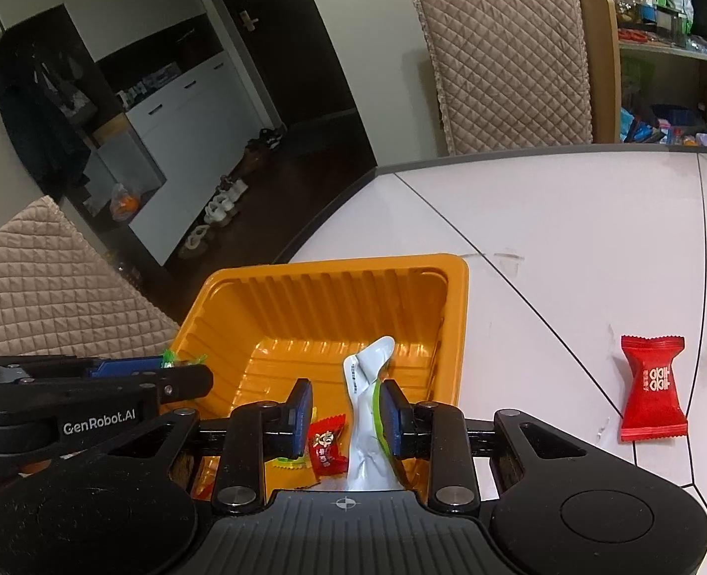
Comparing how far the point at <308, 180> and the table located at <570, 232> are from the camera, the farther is the point at <308, 180>.
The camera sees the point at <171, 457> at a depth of 6.4 centimetres.
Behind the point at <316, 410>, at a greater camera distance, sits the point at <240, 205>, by 200.0 centimetres.
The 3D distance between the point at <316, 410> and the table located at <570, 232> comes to 27.7 centimetres.
